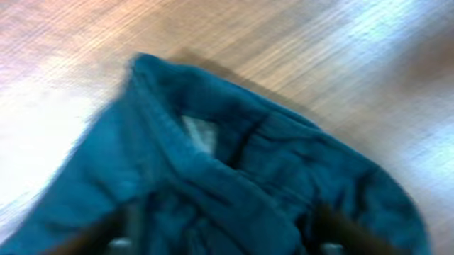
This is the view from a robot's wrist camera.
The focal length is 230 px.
side offset the navy garment at (x=229, y=195): Right: 0.002 metres
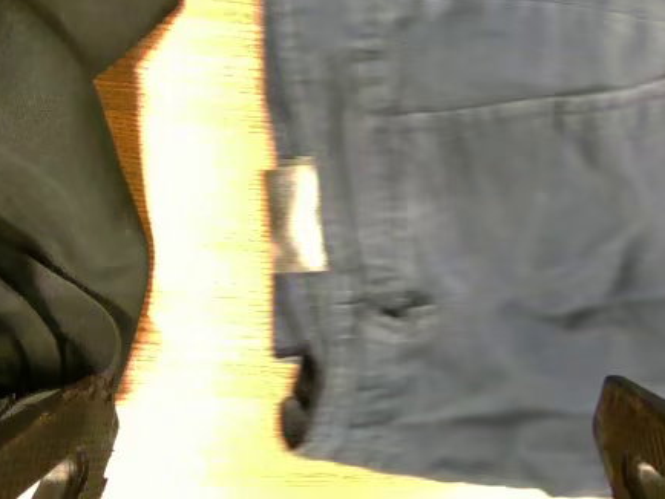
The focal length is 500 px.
side offset the blue garment at (x=561, y=107): Right: 0.095 metres
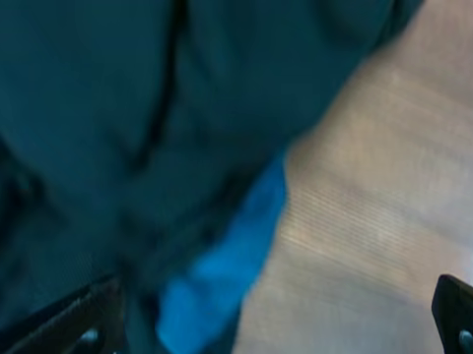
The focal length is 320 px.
side offset the navy garment at (x=141, y=99): Left: 0.052 metres
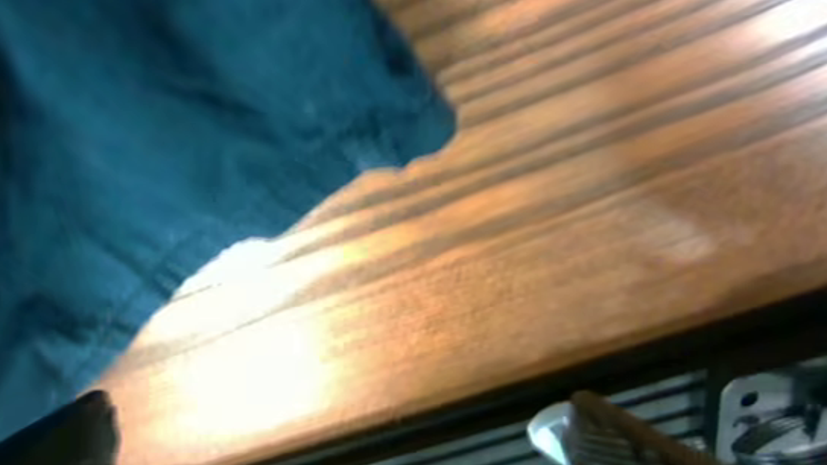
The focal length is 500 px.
side offset the navy garment at (x=119, y=113): Left: 0.060 metres
